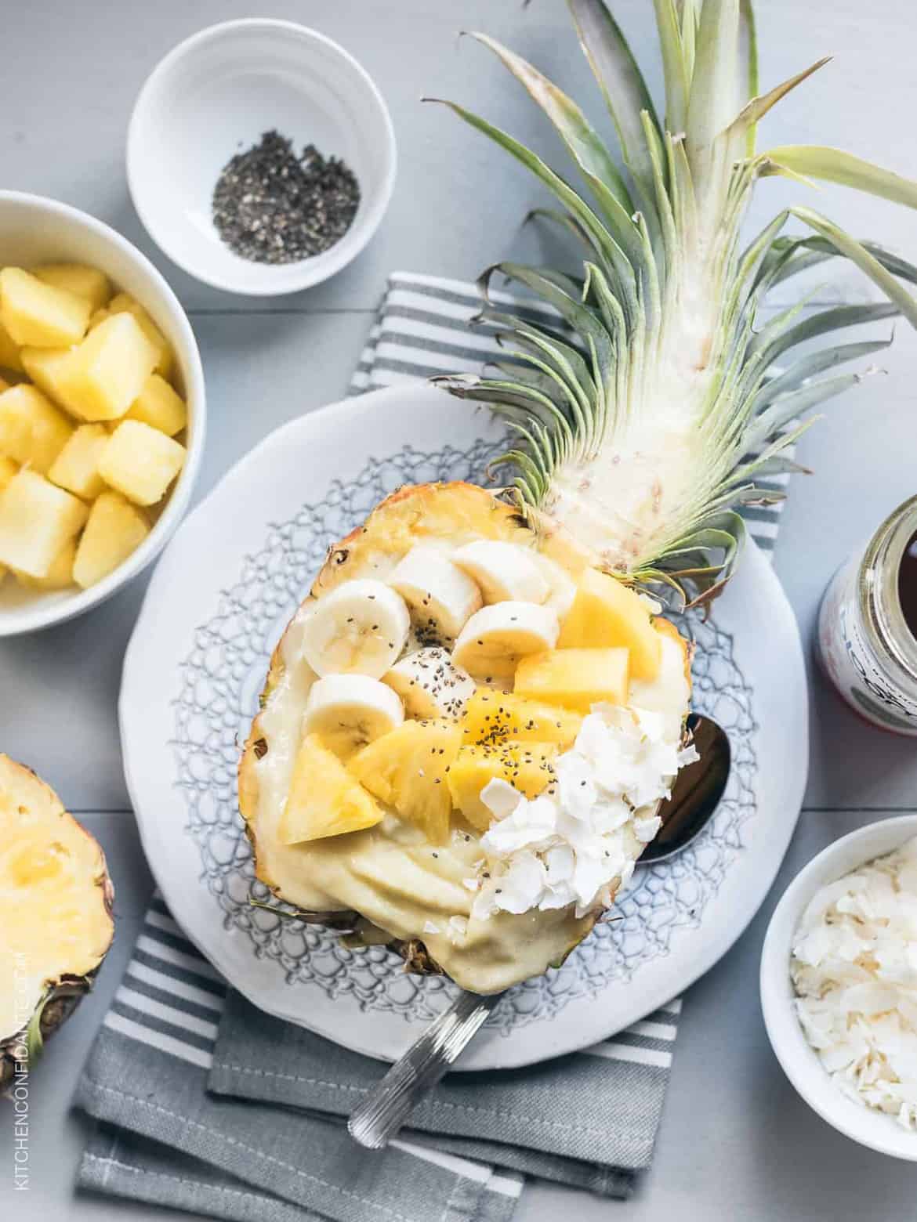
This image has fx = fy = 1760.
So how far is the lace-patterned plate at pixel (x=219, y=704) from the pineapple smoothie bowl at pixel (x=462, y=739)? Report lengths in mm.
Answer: approximately 129 mm
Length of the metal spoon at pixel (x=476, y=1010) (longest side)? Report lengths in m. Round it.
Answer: approximately 0.18 m
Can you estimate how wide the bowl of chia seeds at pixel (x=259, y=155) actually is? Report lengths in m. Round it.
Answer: approximately 0.10 m
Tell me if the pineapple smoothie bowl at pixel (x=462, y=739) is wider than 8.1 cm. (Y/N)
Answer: Y
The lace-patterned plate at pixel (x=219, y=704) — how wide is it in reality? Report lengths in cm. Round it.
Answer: approximately 24 cm
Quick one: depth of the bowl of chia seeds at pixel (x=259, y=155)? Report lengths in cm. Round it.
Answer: approximately 66 cm
